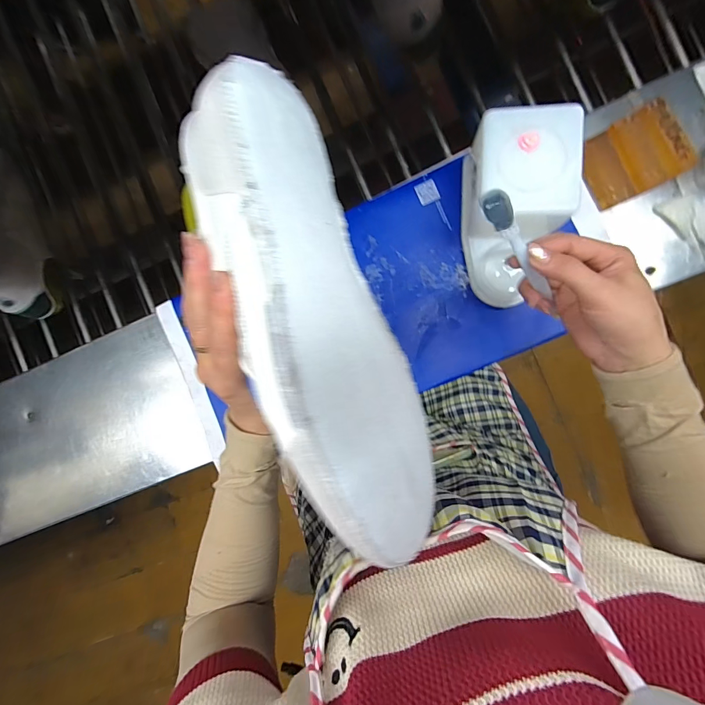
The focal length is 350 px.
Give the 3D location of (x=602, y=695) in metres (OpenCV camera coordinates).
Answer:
(0.100, 0.137, 0.141)

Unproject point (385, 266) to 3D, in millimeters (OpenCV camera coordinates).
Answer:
(45, -116, 473)

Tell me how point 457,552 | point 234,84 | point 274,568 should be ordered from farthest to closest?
point 274,568
point 457,552
point 234,84

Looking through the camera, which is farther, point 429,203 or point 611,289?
point 429,203

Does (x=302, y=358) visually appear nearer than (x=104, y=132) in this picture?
Yes

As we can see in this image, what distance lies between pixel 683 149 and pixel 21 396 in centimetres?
95.1

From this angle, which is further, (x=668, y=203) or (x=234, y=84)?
(x=668, y=203)

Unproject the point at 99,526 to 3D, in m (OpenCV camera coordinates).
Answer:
(-0.970, 0.666, 1.352)

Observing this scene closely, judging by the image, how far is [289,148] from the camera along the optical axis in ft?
0.64

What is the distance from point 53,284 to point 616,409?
758mm

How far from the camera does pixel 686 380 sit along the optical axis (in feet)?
0.88

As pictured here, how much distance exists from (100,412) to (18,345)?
0.23 metres

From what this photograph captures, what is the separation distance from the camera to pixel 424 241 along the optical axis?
18.40 inches

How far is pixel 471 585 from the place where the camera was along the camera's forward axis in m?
0.21

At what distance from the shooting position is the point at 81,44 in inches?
26.00

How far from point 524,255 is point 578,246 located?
42 millimetres

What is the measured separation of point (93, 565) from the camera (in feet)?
4.66

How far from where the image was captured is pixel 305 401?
0.16 metres

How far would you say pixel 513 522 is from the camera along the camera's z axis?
0.22 meters

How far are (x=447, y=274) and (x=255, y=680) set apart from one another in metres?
0.43

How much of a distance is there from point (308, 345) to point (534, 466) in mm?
386

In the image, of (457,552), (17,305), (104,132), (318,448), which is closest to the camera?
(318,448)

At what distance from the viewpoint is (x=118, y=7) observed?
619 mm
